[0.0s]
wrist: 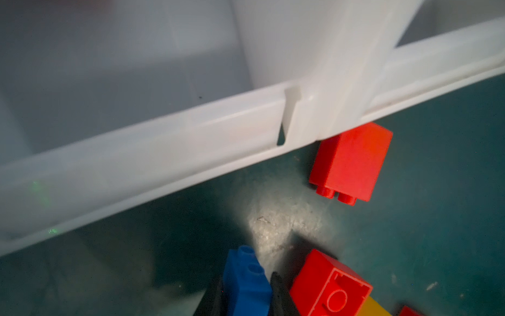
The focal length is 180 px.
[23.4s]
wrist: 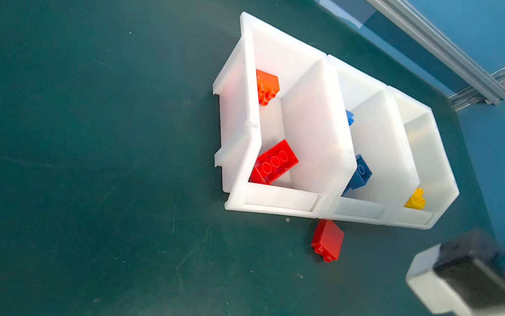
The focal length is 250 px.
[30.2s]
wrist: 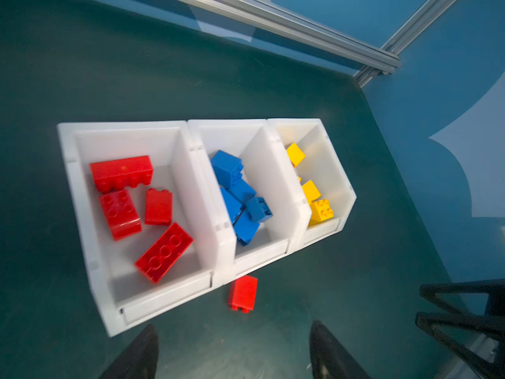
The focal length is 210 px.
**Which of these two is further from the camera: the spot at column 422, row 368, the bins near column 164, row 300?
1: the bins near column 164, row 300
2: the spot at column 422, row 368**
2

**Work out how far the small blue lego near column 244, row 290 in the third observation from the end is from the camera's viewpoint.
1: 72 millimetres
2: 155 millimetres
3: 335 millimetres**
1

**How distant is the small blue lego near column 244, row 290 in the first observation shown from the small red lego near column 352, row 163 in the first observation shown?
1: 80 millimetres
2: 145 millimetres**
1

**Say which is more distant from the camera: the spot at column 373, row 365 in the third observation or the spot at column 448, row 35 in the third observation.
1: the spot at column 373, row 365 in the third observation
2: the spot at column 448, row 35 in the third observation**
2

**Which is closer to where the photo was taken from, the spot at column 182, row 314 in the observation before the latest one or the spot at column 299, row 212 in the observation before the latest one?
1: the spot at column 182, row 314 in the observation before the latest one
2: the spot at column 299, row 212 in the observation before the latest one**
1

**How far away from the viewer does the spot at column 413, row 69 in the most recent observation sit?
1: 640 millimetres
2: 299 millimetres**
1

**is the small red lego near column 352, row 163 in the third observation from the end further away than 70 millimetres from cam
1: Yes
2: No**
1

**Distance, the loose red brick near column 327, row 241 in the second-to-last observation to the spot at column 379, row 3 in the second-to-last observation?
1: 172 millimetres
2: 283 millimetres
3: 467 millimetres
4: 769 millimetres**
3

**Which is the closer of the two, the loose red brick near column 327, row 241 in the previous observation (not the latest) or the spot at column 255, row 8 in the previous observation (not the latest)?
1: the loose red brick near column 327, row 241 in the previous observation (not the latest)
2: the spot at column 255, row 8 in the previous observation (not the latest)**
1

